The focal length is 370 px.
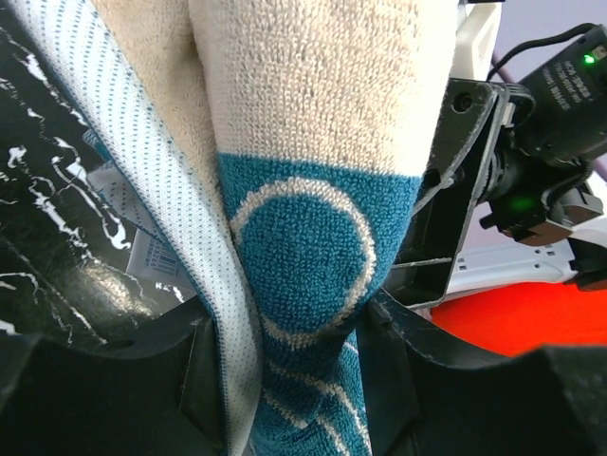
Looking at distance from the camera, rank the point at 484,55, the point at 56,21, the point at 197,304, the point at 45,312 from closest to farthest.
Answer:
the point at 56,21 < the point at 197,304 < the point at 484,55 < the point at 45,312

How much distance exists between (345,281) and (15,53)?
0.419m

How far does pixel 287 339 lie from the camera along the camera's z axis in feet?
0.351

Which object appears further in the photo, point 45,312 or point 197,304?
point 45,312

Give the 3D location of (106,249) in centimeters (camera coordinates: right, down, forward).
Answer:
(-18.8, 1.7, 34.9)

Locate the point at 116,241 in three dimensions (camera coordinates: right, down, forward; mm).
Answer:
(-184, 10, 359)

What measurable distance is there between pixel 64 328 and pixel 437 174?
309mm

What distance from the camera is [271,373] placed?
116mm

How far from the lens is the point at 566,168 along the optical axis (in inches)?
9.17

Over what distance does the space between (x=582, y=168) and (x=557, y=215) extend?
0.120 feet

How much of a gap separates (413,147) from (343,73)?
0.088 feet

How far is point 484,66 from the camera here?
0.177 metres

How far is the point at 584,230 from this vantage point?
1.115ft

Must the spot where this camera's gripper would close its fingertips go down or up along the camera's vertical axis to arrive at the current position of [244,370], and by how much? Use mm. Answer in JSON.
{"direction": "down", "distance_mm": 22}

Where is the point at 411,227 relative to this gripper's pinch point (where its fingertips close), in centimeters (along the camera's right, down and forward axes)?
(5.0, -2.1, 1.8)

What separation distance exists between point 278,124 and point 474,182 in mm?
107

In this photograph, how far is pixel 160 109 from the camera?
90 millimetres

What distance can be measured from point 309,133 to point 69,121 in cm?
37.5

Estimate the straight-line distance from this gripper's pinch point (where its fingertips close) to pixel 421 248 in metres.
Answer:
0.066

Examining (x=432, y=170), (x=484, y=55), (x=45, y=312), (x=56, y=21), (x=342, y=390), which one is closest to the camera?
(x=56, y=21)

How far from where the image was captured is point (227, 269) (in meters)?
0.099

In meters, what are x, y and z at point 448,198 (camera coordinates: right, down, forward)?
(0.064, -0.015, 0.166)

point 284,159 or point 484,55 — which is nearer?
point 284,159

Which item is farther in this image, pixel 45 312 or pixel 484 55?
pixel 45 312

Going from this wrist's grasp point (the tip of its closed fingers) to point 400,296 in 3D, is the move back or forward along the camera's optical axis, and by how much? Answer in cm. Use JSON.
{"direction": "forward", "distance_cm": 2.8}

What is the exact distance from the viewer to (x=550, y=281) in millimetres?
456

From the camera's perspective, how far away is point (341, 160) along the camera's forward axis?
0.089m
